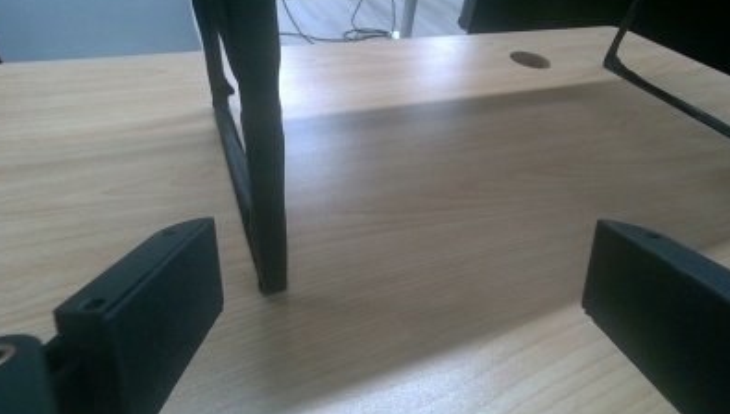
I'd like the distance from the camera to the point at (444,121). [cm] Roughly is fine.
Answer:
Maybe 31 cm.
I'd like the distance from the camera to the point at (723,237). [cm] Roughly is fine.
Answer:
Maybe 24 cm.
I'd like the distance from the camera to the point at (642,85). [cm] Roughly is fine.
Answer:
Maybe 39 cm.
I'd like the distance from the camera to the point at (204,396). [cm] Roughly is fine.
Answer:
Maybe 14 cm.
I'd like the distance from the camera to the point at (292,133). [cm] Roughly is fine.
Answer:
Maybe 28 cm.
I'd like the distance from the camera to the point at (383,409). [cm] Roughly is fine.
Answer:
Maybe 15 cm.
